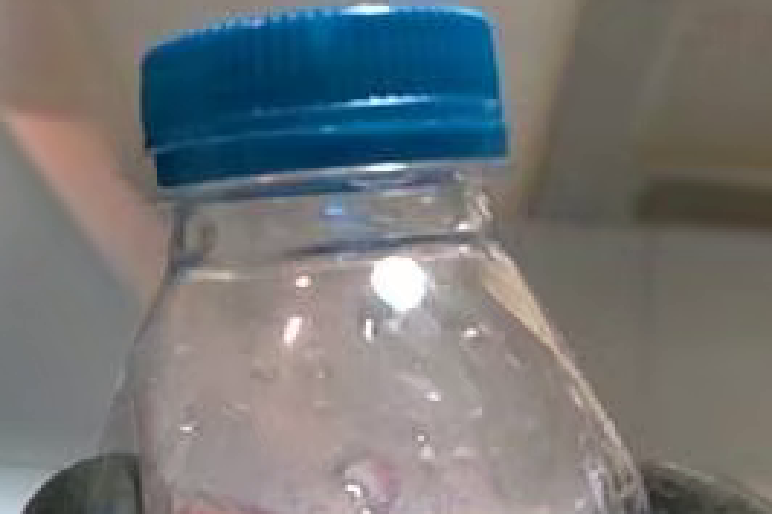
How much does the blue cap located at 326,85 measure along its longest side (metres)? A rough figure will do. 0.03 metres
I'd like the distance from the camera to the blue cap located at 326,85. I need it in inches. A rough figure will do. 3 inches
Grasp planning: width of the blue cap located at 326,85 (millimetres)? 11 millimetres
